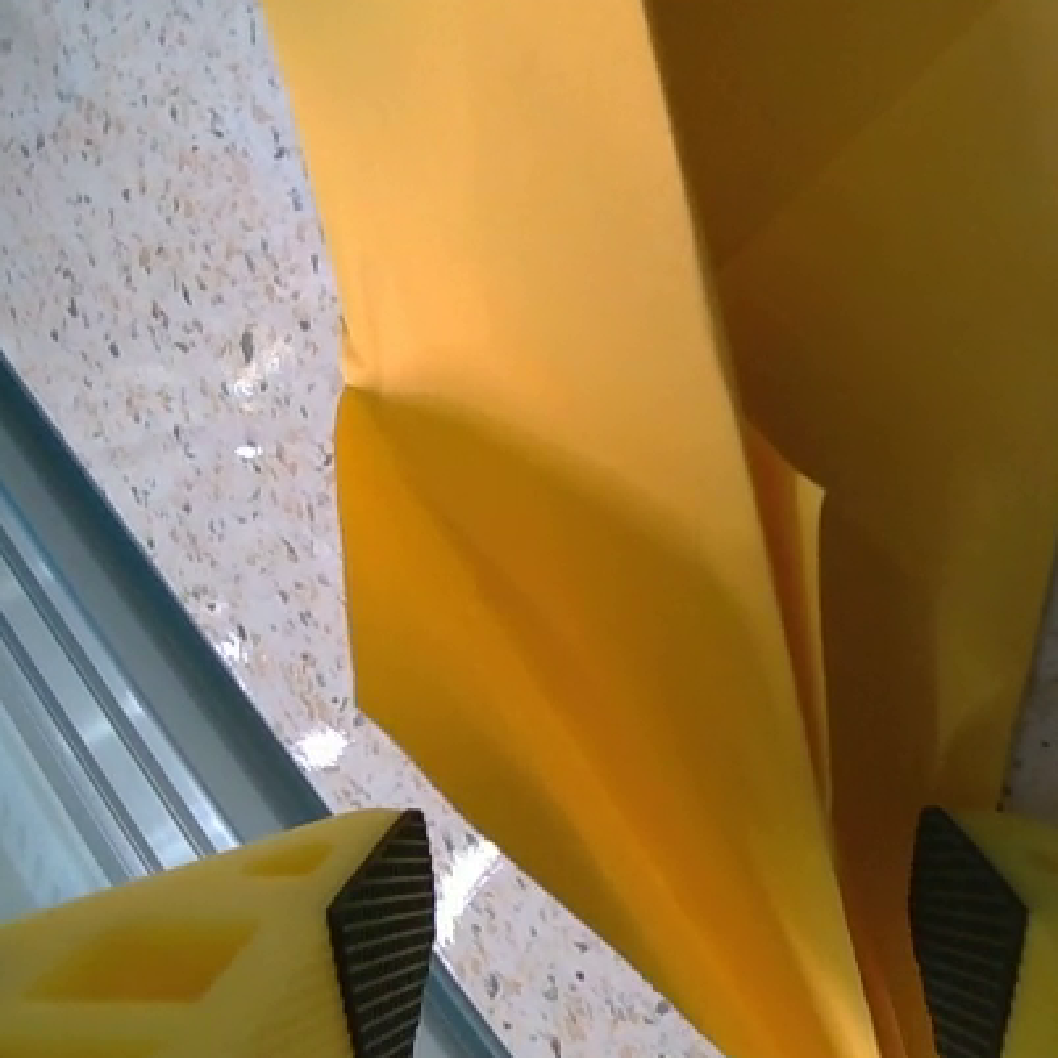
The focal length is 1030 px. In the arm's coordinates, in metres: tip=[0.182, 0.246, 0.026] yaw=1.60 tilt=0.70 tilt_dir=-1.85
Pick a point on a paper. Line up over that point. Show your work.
Paper: at (719, 148)
Where the gripper would land: (736, 808)
Gap right in the picture ≈ -0.007 m
Gap up in the picture ≈ 0.062 m
Picture right, in the arm's axes = (cos(yaw), sin(yaw)) = (cos(1.60), sin(1.60)) = (-0.029, 1.000)
Picture up, in the arm's axes = (-sin(yaw), cos(yaw)) = (-1.000, -0.029)
Move = gap right × picture right + gap up × picture up = -0.007 × (-0.029, 1.000) + 0.062 × (-1.000, -0.029) = (-0.062, -0.009) m
New position = tip + move = (0.182, 0.246) + (-0.062, -0.009) = (0.120, 0.237) m
Distance to move = √((-0.062)² + (-0.009)²) = 0.063 m
Already lined up (within 0.02 m)? 0.063 ≥ 0.02, so no
